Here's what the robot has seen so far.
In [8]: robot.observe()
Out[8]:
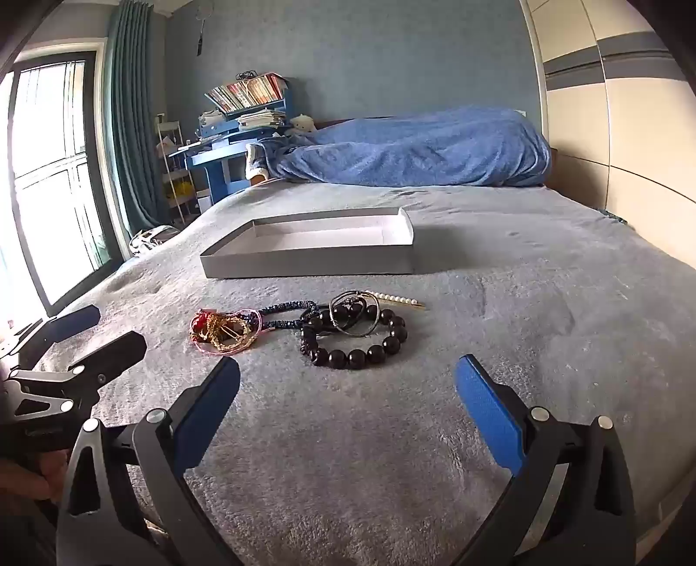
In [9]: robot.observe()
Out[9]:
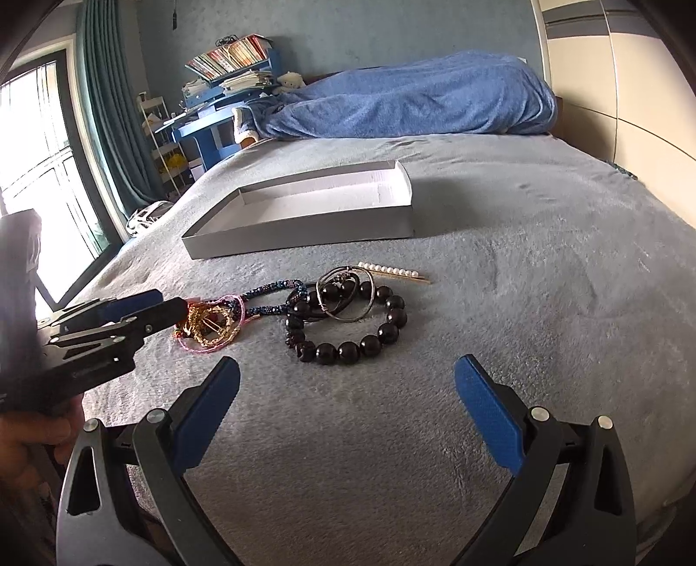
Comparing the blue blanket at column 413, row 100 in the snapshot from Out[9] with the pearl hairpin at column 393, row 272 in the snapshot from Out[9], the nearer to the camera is the pearl hairpin.
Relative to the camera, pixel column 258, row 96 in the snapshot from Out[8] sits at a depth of 147.9 cm.
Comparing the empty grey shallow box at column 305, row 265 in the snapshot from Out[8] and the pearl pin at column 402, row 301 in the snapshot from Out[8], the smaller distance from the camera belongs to the pearl pin.
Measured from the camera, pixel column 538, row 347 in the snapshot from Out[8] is 17.5 cm away.
